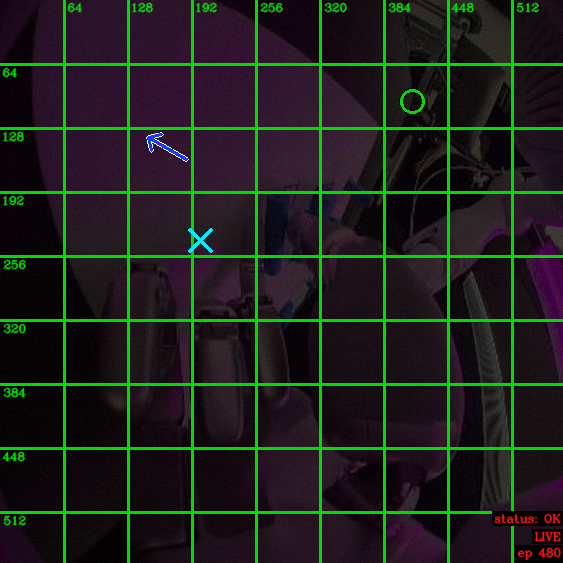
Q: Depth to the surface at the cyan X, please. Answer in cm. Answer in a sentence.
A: The camera is 10.2 centimetres from the surface at the cyan X.
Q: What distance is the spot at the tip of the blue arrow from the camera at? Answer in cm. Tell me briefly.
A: Estimated at 5.3 centimetres.
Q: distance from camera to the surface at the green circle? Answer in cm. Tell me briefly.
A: Depth: 46.4 centimetres.
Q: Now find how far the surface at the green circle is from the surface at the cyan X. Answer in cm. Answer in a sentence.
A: That's roughly 78.8 centimetres.
